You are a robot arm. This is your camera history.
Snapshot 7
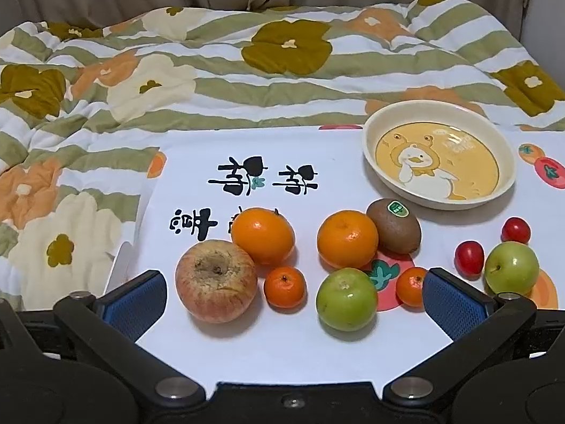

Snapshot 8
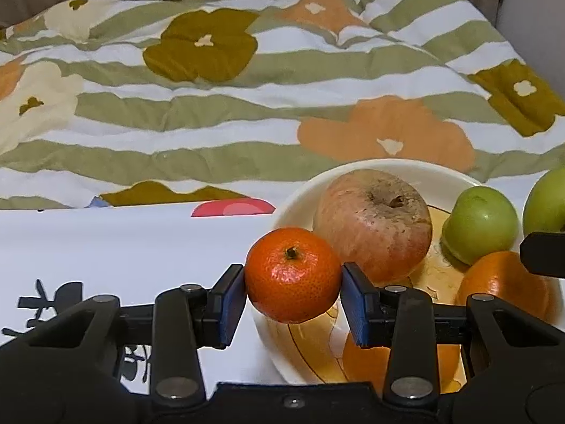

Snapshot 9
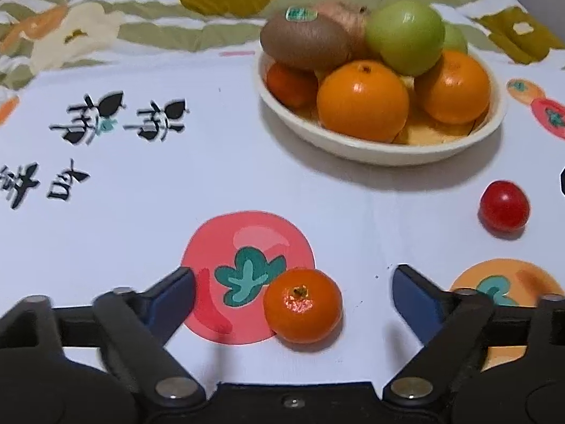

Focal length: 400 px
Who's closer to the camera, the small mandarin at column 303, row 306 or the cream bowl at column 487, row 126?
small mandarin

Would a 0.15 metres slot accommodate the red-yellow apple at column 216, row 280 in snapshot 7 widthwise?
yes

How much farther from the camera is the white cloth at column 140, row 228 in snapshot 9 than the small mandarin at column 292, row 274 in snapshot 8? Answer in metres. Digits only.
0.103

